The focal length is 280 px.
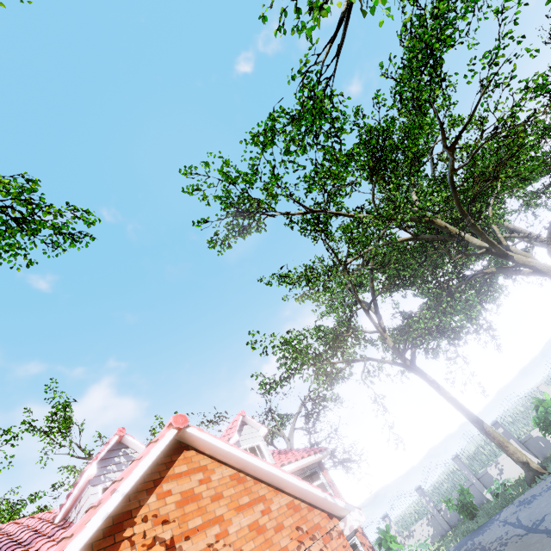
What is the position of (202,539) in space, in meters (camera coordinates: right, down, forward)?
(-1.08, 3.92, 4.09)

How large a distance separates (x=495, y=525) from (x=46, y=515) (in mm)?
18877

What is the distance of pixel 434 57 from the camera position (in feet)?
28.8

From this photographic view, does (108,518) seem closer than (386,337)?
Yes

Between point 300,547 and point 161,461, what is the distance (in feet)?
9.44

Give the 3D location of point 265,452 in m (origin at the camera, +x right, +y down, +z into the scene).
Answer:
(-0.49, 8.80, 13.70)

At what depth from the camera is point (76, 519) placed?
8719 mm

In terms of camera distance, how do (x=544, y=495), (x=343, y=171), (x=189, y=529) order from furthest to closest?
(x=544, y=495) > (x=343, y=171) > (x=189, y=529)

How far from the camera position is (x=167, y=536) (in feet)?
12.7

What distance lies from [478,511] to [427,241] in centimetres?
1593

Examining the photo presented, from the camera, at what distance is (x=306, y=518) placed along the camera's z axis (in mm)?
5340

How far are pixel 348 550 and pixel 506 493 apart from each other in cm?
1583

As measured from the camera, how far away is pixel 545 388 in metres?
15.3

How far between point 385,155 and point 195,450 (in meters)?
16.1

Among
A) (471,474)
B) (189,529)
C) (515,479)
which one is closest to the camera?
(189,529)

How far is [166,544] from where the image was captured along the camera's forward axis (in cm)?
381

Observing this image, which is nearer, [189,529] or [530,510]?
[189,529]

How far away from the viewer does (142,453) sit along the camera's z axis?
4.41 meters

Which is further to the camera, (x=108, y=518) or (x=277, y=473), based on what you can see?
(x=277, y=473)

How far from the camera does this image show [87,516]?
343 centimetres

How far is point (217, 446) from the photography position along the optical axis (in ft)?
17.0

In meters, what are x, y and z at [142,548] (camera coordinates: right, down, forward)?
(-1.75, 3.60, 3.63)

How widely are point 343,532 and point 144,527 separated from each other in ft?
13.2
